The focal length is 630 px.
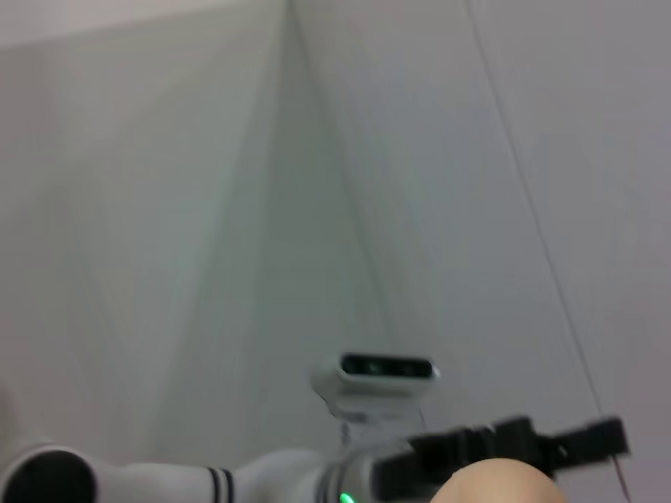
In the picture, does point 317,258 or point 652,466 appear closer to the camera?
point 652,466

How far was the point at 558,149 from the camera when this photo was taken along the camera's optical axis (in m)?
0.56

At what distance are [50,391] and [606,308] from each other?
1.905ft

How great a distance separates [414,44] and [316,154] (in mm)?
265

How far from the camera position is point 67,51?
33.98 inches

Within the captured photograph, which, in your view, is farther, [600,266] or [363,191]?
[363,191]

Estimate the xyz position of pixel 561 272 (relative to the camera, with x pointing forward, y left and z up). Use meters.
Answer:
(0.571, -0.196, -0.018)

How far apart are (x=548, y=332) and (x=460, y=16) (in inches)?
13.35

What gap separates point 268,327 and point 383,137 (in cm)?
29.5

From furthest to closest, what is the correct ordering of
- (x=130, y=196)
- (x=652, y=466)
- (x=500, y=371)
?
(x=130, y=196), (x=500, y=371), (x=652, y=466)

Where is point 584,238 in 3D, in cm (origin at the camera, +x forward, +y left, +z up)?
(54.3, -20.5, 1.2)

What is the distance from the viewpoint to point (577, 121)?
54.0 cm

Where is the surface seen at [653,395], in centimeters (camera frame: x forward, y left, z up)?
(49.1, -23.8, -10.9)

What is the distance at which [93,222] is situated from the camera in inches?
31.26

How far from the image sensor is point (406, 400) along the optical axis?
0.44m

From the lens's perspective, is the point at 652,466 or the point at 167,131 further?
the point at 167,131

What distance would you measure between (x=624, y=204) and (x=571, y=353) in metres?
0.14

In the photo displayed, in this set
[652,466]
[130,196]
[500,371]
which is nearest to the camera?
[652,466]

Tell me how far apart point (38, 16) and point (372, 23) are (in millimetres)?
452

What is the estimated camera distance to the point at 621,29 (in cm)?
49.3

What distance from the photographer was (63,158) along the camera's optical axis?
808mm

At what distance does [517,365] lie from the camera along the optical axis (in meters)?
0.64

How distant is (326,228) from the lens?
929 millimetres
